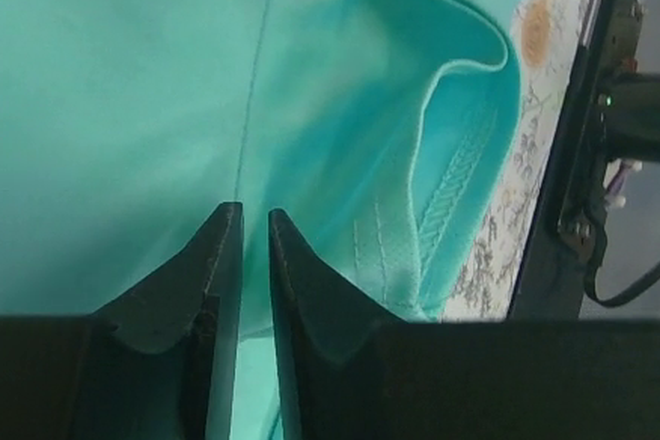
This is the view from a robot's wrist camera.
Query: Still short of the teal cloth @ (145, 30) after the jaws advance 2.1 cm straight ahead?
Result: Yep
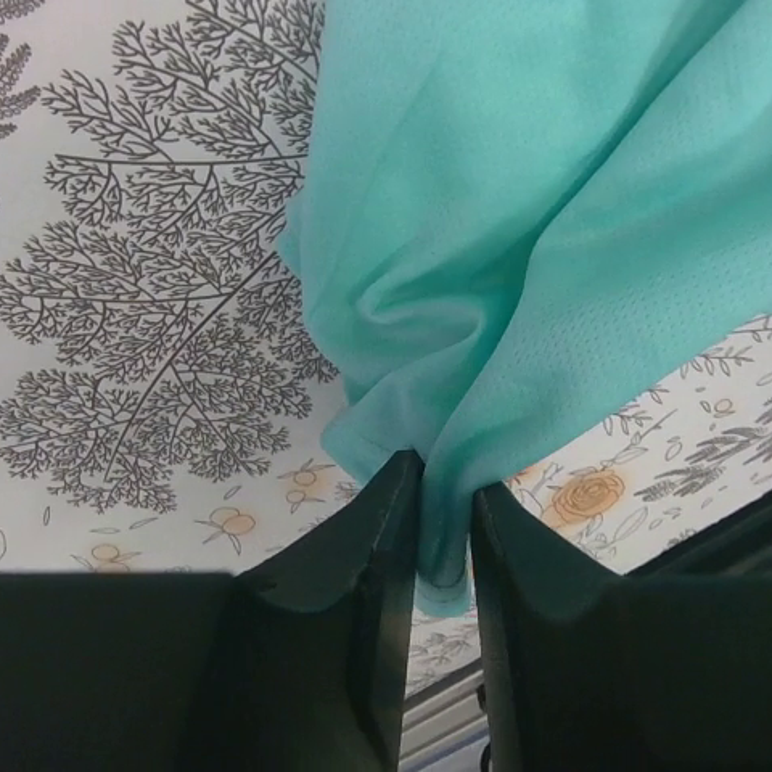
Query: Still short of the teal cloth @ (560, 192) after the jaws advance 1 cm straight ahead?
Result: Yep
